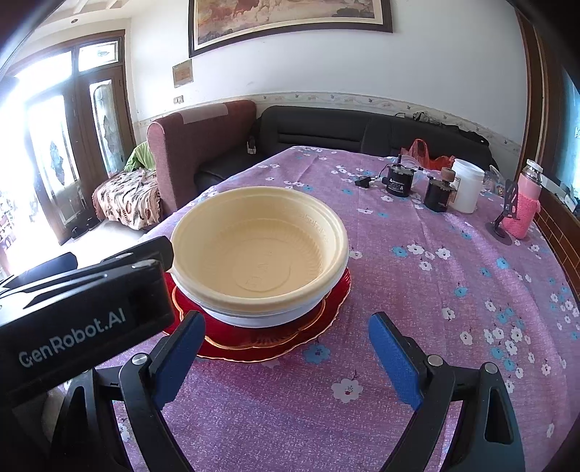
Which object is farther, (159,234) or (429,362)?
(159,234)

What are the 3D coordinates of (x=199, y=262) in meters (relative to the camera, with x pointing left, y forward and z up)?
(0.077, 0.188, -0.010)

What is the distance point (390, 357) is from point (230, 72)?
2.30 meters

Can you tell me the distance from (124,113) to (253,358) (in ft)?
11.63

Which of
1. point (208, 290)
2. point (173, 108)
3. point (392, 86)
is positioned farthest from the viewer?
point (173, 108)

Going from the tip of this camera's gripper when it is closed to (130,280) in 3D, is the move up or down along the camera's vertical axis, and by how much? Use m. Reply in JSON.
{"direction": "up", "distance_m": 0.029}

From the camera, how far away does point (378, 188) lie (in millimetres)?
459

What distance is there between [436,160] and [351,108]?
2.646ft

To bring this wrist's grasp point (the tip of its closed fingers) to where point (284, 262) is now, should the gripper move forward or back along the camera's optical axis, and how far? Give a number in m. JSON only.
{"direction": "forward", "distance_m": 0.083}

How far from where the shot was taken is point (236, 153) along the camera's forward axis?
1489mm

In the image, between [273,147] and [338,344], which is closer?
[338,344]

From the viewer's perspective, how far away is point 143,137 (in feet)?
7.90

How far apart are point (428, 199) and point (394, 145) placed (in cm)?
107.6

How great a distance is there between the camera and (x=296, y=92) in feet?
4.90

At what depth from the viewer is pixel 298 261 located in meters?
0.21

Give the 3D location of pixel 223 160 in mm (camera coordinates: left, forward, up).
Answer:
(428, 1399, 618)

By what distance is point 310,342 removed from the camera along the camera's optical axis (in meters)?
0.19

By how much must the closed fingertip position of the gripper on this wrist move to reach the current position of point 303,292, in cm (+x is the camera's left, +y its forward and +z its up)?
(-1.0, 0.8, 1.0)

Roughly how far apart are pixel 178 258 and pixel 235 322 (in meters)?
0.06

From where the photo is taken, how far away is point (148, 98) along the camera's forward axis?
1981 millimetres

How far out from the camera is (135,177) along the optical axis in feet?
5.98

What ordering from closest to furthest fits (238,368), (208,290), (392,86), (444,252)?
(208,290)
(238,368)
(444,252)
(392,86)

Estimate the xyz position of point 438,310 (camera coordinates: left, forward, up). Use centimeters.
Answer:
(-17.6, 20.8, -6.9)

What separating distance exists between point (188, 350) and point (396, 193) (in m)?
0.48

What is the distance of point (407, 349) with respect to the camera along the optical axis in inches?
2.90

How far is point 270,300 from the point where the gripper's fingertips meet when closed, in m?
0.01

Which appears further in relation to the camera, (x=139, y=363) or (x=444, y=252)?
(x=444, y=252)
